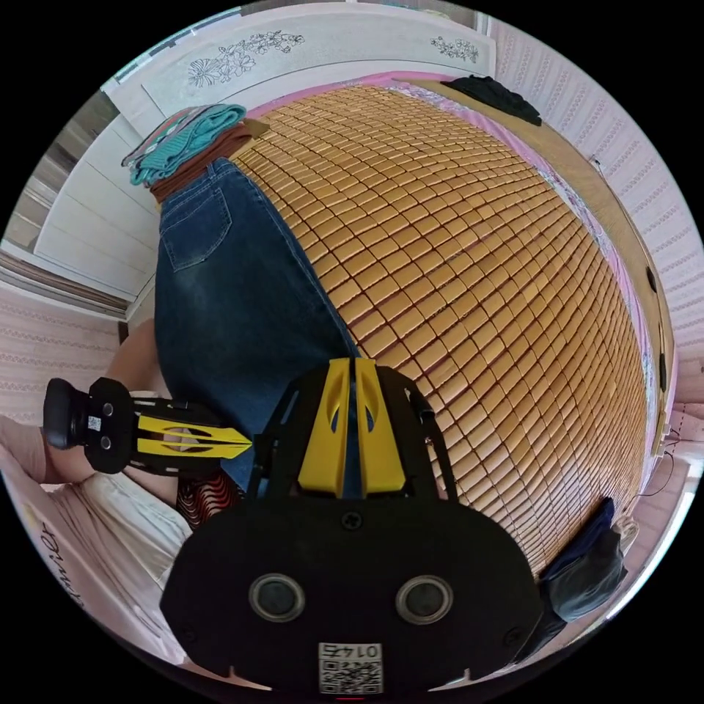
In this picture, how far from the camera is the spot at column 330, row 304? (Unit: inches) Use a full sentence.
Seen from the camera, the spot at column 330, row 304 lies at a depth of 12in.

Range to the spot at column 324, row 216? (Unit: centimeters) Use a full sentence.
Measured from the camera, the spot at column 324, row 216 is 32cm away.

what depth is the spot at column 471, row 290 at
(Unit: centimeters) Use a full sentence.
The z-distance from the camera to the spot at column 471, row 290 is 30cm.

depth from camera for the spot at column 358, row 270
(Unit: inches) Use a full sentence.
Relative to the camera, the spot at column 358, row 270 sits at a depth of 12in.

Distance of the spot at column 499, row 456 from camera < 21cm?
no

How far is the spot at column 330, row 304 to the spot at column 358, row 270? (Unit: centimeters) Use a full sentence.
A string stretched from the spot at column 330, row 304 to the spot at column 358, row 270 would measure 7cm.

